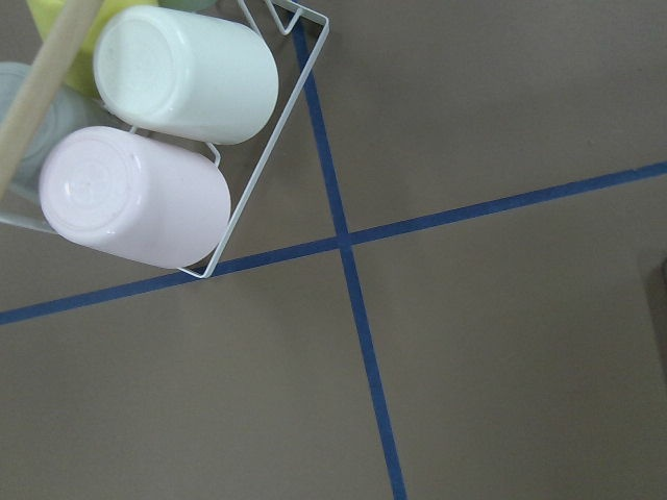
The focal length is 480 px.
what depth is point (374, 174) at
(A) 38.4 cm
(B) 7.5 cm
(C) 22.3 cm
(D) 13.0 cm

A

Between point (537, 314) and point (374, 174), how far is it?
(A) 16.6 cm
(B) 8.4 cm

A

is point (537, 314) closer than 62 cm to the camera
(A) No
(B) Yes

B

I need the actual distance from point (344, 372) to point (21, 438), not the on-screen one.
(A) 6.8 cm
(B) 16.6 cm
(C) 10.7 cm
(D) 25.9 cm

D

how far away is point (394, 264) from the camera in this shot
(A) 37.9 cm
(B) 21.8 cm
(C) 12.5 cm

A

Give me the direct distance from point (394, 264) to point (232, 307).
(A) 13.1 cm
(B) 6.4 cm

A

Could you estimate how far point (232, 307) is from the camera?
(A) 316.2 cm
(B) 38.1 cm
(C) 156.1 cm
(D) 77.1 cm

B

